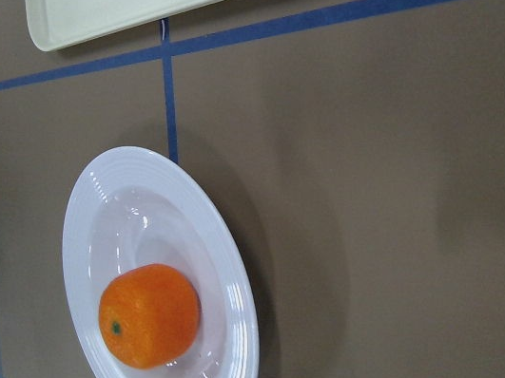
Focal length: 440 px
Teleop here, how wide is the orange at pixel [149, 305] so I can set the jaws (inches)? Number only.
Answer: 2.7
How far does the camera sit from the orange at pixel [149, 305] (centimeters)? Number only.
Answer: 29.1
